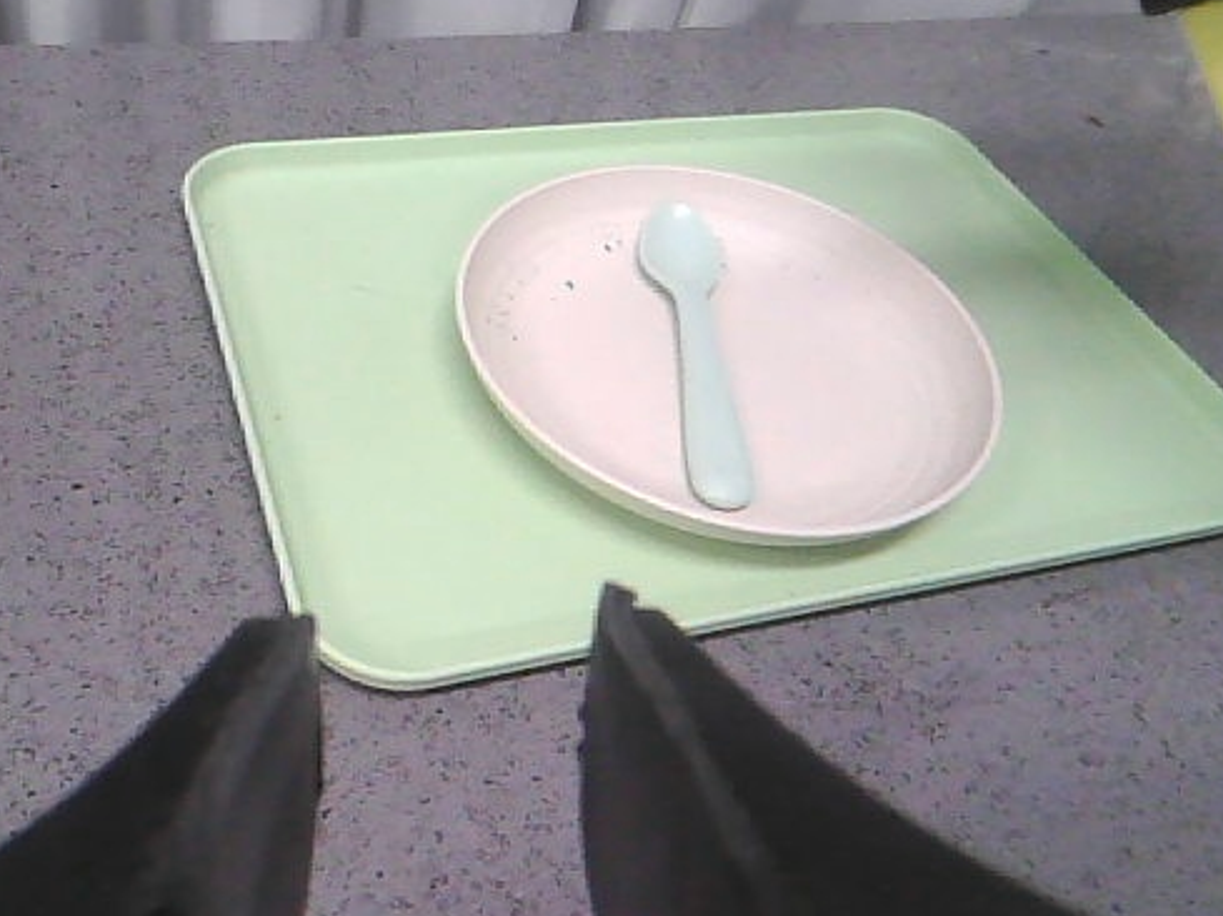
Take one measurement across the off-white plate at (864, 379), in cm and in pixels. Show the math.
Real size ≈ 19.5 cm
Opposite edges: (458, 279), (997, 433)
Apparent size = √((997 - 458)² + (433 - 279)²) = 561 px
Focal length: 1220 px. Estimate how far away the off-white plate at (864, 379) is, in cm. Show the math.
Distance = focal length · real size / apparent size = 1220 · 19.5 / 561 = 42.4 cm
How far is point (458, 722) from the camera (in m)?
0.352
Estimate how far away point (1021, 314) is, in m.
0.523
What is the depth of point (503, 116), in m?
0.589
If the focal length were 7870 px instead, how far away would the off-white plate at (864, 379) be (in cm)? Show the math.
Distance = focal length · real size / apparent size = 7870 · 19.5 / 561 = 273.6 cm
